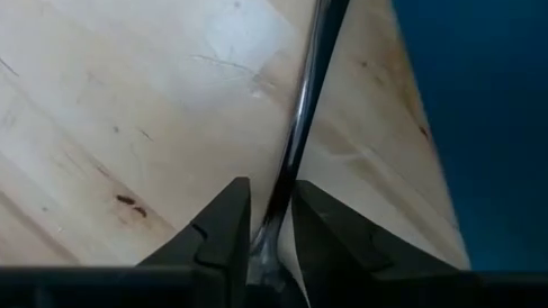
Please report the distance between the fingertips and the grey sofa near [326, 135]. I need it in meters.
grey sofa not found
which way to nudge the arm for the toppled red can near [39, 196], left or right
not visible
